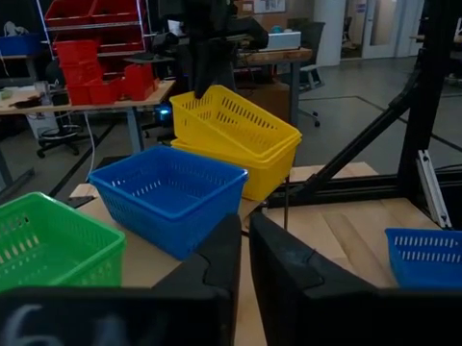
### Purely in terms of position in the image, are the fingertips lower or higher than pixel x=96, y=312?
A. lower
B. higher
B

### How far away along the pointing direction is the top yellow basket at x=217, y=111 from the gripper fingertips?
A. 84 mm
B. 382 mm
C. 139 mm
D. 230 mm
B

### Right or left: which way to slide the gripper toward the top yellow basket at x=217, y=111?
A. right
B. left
B

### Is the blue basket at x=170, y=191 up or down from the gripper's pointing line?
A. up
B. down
B

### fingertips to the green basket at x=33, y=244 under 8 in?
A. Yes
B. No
B

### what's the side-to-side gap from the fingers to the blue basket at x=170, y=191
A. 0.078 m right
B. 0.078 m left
B

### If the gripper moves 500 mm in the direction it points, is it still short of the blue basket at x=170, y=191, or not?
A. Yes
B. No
B

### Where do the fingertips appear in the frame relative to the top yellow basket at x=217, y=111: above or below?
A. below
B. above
A

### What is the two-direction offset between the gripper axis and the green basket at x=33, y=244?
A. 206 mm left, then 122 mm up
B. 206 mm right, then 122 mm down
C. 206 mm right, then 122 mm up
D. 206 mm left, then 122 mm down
D

